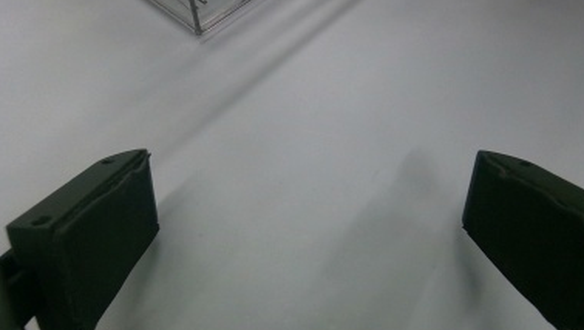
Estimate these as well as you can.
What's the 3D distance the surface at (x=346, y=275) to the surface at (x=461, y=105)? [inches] 3.2 in.
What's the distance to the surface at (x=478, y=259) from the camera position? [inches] 4.0 in.
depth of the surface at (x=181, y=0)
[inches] 5.5 in.
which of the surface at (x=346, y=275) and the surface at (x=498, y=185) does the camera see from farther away The surface at (x=346, y=275).
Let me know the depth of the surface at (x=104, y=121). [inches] 4.5 in.
